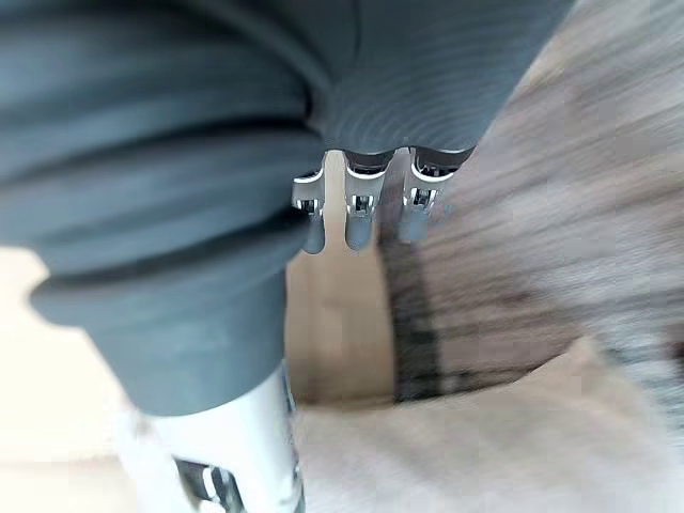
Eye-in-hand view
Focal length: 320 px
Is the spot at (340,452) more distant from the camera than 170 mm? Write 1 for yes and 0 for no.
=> 1
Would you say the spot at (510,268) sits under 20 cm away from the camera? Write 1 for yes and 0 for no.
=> 0
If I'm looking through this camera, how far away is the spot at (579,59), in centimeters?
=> 35.0 cm, roughly.
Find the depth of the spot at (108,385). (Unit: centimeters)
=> 17.6 cm.
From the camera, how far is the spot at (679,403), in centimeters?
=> Maybe 26.4 cm.
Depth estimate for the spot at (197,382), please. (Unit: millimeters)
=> The spot at (197,382) sits about 59 mm away.
